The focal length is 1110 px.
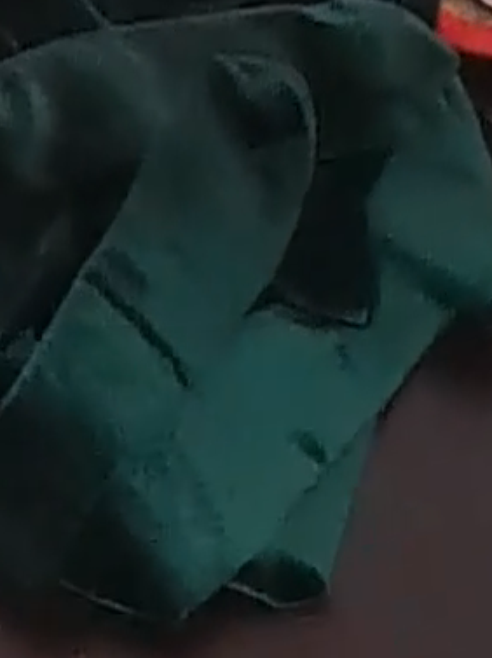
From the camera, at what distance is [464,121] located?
0.328m

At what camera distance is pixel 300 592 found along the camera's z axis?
25.9 cm

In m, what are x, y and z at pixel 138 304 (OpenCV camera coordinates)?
(-0.025, -0.006, 0.264)

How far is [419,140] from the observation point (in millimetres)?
320

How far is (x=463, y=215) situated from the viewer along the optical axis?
0.310 metres

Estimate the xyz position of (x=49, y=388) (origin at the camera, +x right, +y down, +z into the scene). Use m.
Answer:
(-0.043, 0.013, 0.246)

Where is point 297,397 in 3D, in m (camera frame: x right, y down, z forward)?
(0.013, 0.017, 0.270)

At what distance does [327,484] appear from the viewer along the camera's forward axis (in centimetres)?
26.3

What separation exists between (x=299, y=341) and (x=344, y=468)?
0.112 feet

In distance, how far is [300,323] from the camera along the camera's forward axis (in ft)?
0.920

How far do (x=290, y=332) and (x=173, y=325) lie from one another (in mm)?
31

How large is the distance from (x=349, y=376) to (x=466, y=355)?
0.112ft

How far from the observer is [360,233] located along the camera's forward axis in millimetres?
295

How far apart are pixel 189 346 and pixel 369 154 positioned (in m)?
0.085

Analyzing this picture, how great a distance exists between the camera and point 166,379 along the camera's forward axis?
0.837 feet

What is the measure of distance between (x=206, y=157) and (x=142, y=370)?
0.061 m

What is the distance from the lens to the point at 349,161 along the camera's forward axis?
30.6 cm
